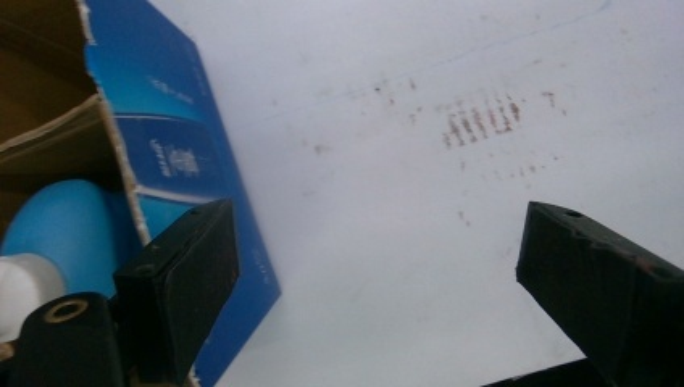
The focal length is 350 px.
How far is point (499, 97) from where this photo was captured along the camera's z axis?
313 mm

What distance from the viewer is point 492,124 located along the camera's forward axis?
315 millimetres

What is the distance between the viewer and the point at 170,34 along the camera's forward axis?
10.40 inches

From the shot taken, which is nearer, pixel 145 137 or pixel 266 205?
pixel 145 137

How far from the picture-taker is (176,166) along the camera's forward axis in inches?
8.29

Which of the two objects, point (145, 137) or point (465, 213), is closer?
point (145, 137)

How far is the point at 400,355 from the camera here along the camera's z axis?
329mm

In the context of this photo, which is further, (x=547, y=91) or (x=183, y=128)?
(x=547, y=91)

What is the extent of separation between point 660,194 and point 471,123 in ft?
0.596

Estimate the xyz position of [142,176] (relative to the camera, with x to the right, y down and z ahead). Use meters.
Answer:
(-0.099, -0.009, 0.173)

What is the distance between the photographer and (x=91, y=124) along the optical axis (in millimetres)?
179

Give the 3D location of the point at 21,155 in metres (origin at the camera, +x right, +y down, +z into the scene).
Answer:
(-0.169, -0.020, 0.183)

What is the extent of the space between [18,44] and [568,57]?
430mm

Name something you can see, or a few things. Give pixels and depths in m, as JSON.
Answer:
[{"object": "white cap", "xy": [23, 294], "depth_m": 0.138}, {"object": "blue box", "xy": [178, 153], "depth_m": 0.217}, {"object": "blue bottle", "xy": [65, 226], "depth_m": 0.164}]

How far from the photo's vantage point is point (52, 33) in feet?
0.802

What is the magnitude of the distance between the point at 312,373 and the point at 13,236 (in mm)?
260

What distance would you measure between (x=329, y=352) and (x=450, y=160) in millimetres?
212

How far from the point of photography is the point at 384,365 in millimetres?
330
